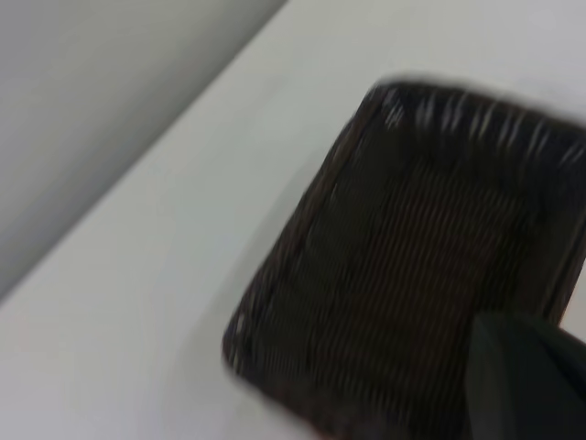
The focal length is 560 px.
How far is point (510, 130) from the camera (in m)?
0.53
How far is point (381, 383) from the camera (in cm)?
50.6
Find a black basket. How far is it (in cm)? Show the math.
Location: (412, 275)
Opposite edges: (305, 191), (502, 309)
Apparent size = sqrt((502 - 305)^2 + (309 - 191)^2) = 230 px
Actual size: about 21.2 cm
Depth = focal length * actual size / apparent size = 560 * 21.2 / 230 = 51.6 cm
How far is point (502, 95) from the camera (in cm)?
65.0
